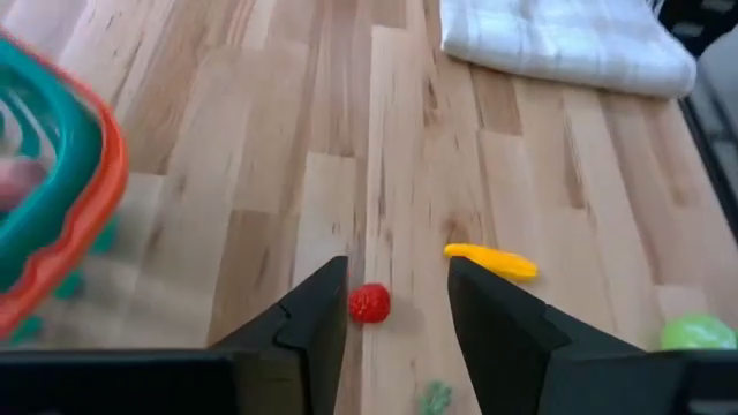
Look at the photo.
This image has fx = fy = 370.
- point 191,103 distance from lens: 26.7cm
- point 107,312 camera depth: 20.2cm
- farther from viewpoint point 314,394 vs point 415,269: point 415,269
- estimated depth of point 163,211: 23.1cm
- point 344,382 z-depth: 21.1cm
